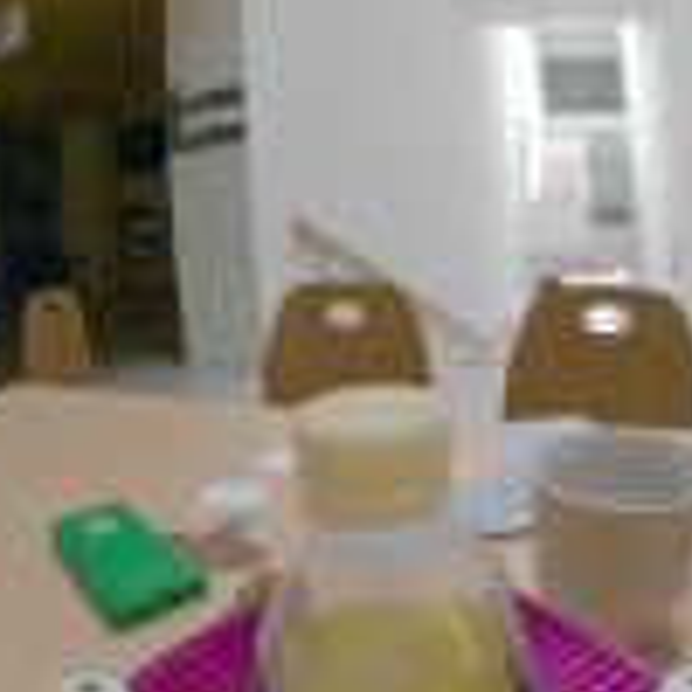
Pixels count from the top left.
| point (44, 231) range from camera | 7.7 meters. |
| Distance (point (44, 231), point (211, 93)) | 5.6 meters. |
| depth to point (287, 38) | 3.5 meters. |
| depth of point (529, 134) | 7.5 meters. |
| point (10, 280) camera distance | 7.3 meters. |
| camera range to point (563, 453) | 0.3 meters. |
